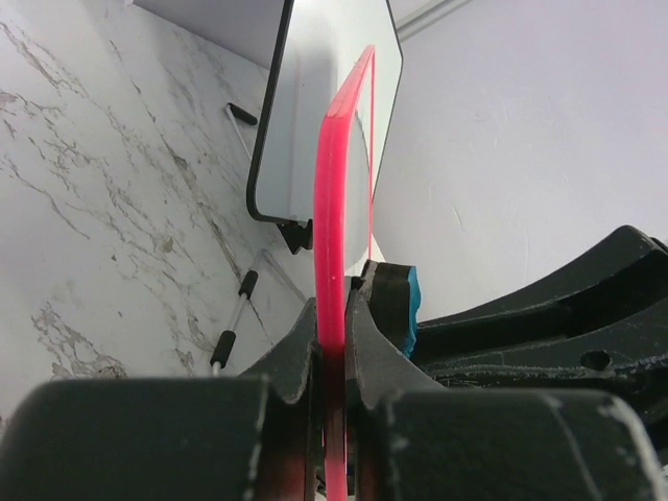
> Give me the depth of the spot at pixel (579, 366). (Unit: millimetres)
143
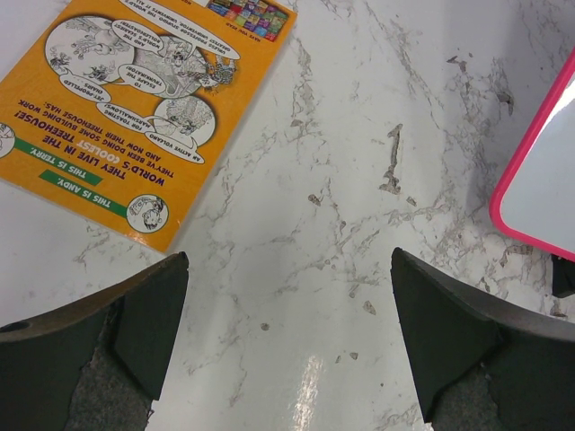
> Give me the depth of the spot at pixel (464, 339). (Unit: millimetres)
86
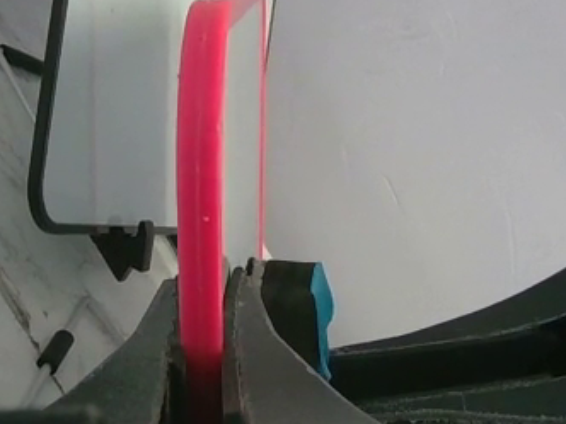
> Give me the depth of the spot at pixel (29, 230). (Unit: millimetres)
359
